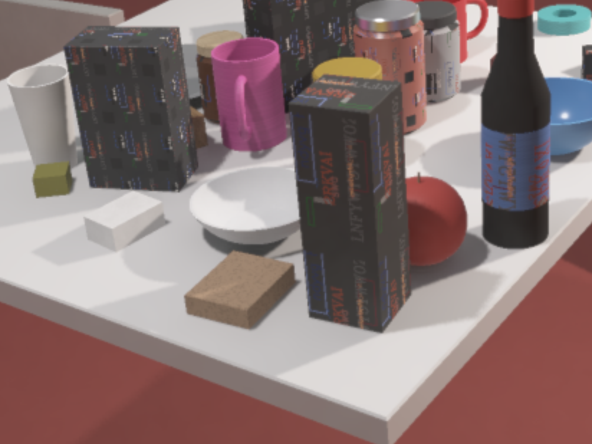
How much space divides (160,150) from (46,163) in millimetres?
157

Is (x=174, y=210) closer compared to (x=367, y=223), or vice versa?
(x=367, y=223)

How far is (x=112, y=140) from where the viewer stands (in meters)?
1.19

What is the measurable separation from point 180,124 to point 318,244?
0.32 metres

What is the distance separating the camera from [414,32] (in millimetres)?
1224

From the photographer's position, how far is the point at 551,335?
8.040 feet

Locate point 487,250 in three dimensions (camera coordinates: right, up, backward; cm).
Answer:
(17.4, -2.6, -104.6)

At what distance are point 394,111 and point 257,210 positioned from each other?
0.28 meters

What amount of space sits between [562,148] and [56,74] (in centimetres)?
55.3

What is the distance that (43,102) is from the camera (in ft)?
4.00

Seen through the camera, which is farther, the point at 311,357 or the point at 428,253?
the point at 428,253

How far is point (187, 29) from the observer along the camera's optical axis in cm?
166.5

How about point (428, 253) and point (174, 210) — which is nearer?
point (428, 253)

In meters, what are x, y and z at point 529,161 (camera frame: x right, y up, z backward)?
(0.203, 0.053, -1.002)

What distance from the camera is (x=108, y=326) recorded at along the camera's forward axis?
100.6cm

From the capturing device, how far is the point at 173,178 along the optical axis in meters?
1.20

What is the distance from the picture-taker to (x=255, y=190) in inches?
45.48
